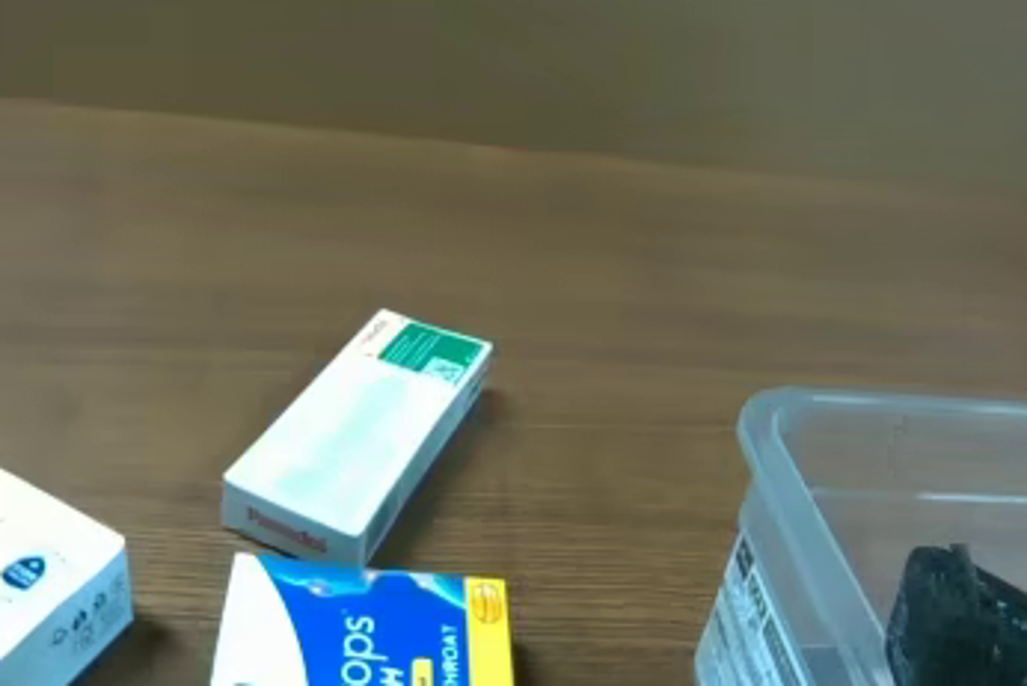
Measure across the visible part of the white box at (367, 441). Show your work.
Physical span ~ 5.1 cm
Edge pixels: (299, 396), (420, 477)
Span in pixels = sqrt((420 - 299)**2 + (477 - 396)**2) = 146 px
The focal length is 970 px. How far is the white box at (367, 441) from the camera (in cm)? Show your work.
Depth = focal length * physical span / span in pixels = 970 * 5.1 / 146 = 33.9 cm
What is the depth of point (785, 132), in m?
0.634
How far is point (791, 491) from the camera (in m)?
0.215
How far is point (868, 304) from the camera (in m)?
0.513
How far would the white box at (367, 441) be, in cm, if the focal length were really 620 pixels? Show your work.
Depth = focal length * physical span / span in pixels = 620 * 5.1 / 146 = 21.7 cm
